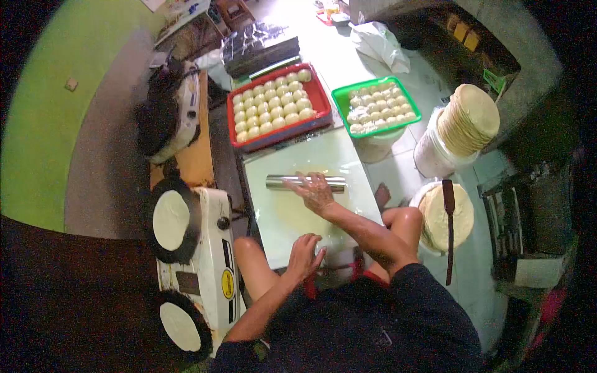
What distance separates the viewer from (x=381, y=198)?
100.5cm

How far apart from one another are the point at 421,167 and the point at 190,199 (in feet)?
3.752

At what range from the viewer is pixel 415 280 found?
0.897 ft

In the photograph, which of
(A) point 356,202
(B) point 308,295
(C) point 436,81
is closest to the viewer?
(B) point 308,295

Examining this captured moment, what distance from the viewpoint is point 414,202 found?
2.153 feet

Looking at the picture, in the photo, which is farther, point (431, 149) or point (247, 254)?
point (431, 149)

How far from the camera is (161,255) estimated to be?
604mm

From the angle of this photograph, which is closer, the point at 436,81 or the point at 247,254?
the point at 247,254

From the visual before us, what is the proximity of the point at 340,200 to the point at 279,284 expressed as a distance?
0.316 meters

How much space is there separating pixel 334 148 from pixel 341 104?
257 mm

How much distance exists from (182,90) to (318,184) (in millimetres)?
908

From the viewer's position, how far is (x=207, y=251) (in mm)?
589

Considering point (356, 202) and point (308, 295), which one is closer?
point (308, 295)

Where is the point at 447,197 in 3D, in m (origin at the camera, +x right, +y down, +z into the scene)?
(0.550, 0.038, 0.515)

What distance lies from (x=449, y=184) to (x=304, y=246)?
56.4 centimetres

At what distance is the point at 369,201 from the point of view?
0.562 meters

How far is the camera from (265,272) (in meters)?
0.581

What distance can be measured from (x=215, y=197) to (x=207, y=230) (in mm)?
121

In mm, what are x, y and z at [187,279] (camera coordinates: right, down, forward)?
(-396, 347, 579)

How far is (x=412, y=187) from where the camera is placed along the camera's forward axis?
3.330 ft

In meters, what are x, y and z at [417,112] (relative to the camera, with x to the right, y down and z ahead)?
(0.545, -0.325, 0.664)

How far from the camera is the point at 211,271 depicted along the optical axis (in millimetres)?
563

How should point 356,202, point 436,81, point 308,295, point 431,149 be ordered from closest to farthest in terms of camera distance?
point 308,295 → point 356,202 → point 431,149 → point 436,81
